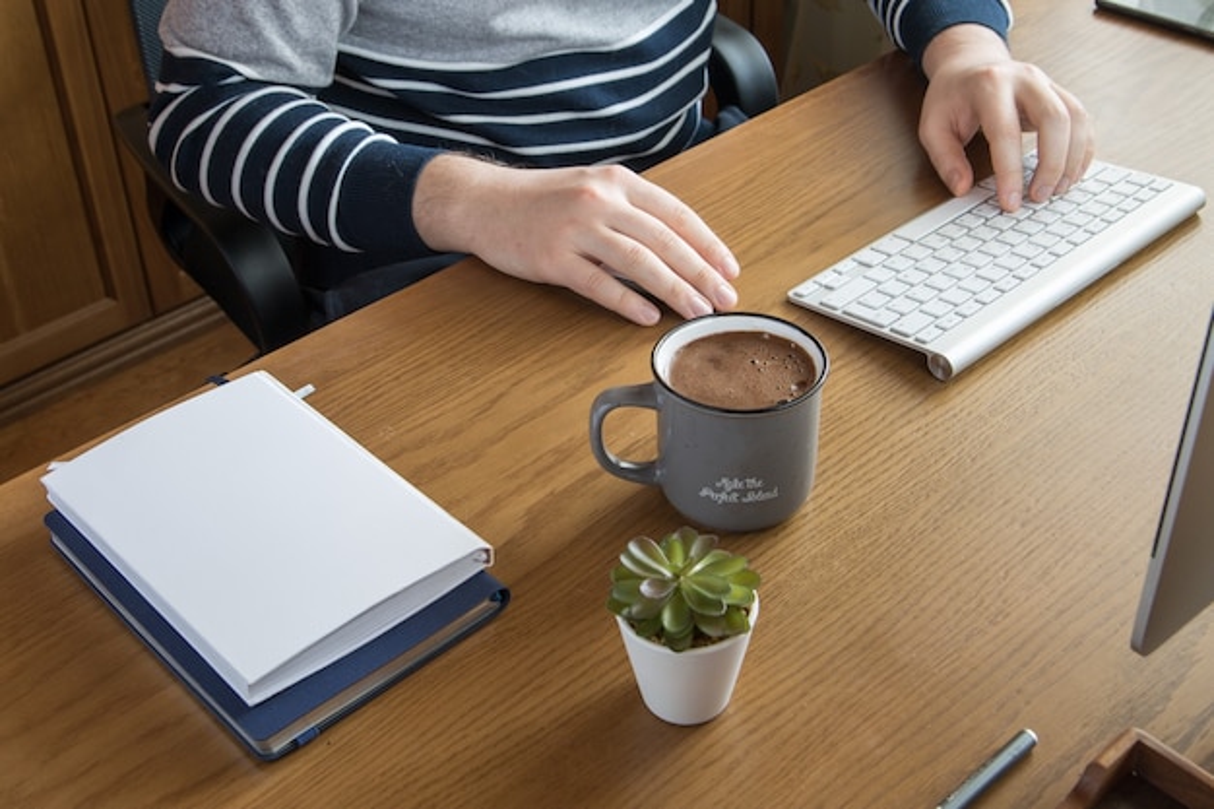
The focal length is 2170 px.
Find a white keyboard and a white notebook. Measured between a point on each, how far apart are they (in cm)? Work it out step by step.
White keyboard: pixel (993, 264), depth ~ 134.5 cm
White notebook: pixel (264, 532), depth ~ 114.7 cm
Difference in the image plane ~ 44.8 cm
Depth difference = 134.5 - 114.7 = 19.8 cm
Total distance = sqrt(difference in the image plane**2 + depth difference**2) = sqrt(44.8**2 + 19.8**2) = 49.0 cm
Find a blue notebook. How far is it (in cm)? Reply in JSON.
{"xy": [313, 689], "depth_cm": 107.6}
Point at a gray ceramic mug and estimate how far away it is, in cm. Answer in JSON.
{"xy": [722, 437], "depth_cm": 112.0}
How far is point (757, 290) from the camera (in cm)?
134.8
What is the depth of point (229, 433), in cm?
121.7
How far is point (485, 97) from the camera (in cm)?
159.3
